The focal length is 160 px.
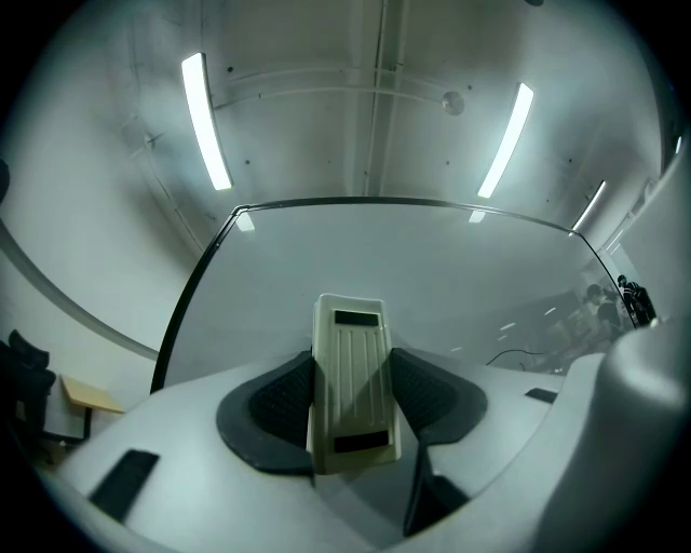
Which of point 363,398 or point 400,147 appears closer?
point 363,398

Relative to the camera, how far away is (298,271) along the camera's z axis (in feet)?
0.578

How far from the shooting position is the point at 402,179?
208.7 centimetres

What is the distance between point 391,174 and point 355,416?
2.493 m

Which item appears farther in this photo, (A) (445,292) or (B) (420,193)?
(B) (420,193)

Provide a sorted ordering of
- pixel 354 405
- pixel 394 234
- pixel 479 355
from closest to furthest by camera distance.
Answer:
pixel 354 405 < pixel 479 355 < pixel 394 234

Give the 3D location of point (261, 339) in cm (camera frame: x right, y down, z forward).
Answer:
(-7.9, 6.0, 13.3)

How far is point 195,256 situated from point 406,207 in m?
3.260

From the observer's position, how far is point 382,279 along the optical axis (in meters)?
0.150

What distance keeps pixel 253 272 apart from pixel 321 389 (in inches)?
6.13

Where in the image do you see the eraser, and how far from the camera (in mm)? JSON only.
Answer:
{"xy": [351, 377], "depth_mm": 88}

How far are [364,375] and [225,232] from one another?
290 millimetres

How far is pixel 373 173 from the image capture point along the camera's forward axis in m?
1.853

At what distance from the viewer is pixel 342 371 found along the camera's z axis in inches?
3.49

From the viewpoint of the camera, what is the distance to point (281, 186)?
199.1cm

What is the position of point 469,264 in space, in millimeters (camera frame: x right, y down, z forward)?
(137, -11, 159)

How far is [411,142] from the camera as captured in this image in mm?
1663

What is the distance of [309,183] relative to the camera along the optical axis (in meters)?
2.025
